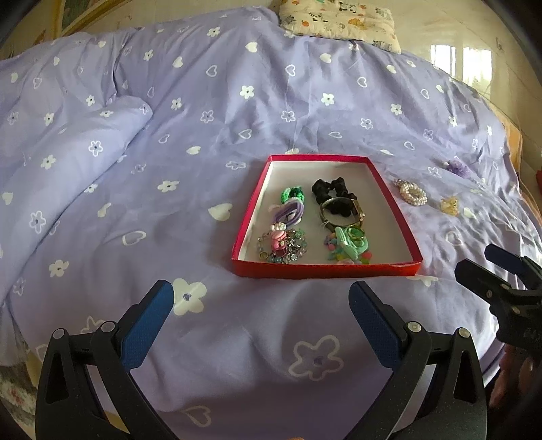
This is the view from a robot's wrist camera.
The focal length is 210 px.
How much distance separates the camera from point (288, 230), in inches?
10.8 inches.

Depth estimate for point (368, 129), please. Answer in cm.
52.3 centimetres.

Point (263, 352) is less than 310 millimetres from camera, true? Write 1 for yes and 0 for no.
1

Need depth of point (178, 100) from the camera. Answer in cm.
55.7 centimetres.

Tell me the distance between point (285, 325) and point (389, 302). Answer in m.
0.090 metres.

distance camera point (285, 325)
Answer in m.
0.157 metres.

